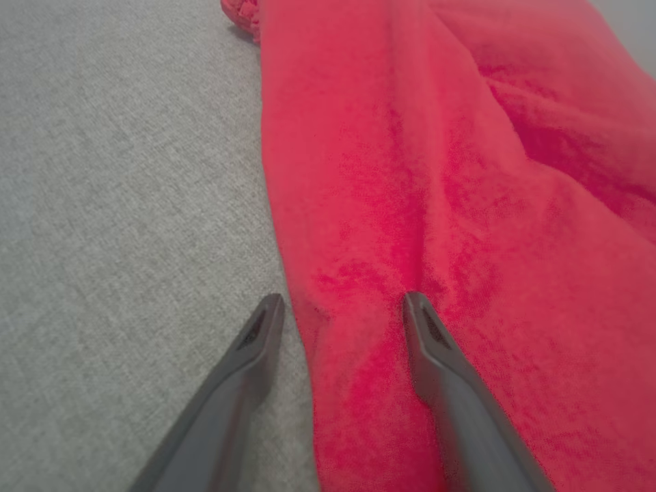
Input: What depth does the camera see pixel (524, 85) at in millimeters? No need to be exact. Spell it out.
Output: one hundred thirty-three millimetres
Input: What depth would a depth sensor at the camera report for pixel (632, 416) in millimeters? No need to be exact. Spell it out.
Output: seventy-three millimetres
Input: I need the actual distance from pixel (503, 406) to pixel (581, 262), not the on-screen one. Give it in millimeters. No need to be exact. Spell it out.
Output: forty-nine millimetres
